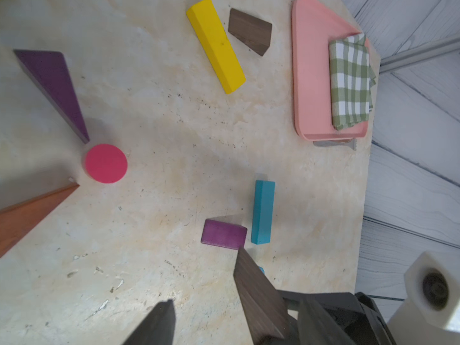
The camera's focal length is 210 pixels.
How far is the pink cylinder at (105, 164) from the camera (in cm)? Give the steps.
Real size: about 3.0 cm
Edge pixels: (101, 182), (110, 144)
Size in the image = sqrt((110 - 101)^2 + (182 - 144)^2) = 39 px
Distance from the camera = focal length * real size / size in the image = 210 * 3.0 / 39 = 16.2 cm
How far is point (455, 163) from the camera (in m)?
0.53
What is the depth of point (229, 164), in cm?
29.0
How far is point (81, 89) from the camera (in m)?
0.18
